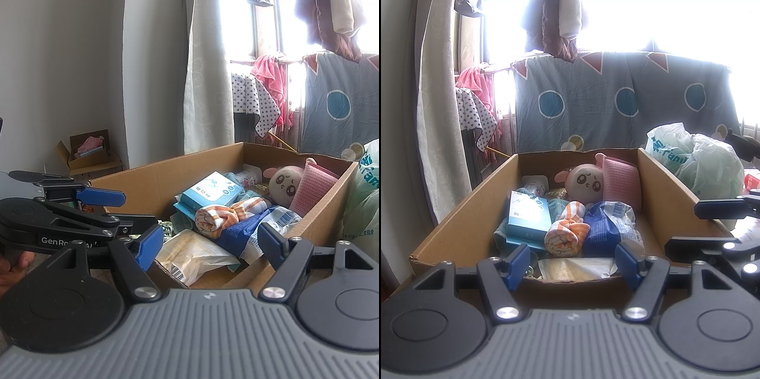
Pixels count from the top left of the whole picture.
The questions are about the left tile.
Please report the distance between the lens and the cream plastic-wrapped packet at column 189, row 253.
approx. 255 mm

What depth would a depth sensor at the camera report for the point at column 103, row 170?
approx. 907 mm

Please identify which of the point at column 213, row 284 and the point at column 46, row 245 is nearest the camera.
the point at column 46, row 245

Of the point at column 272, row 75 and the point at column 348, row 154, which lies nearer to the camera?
the point at column 348, row 154

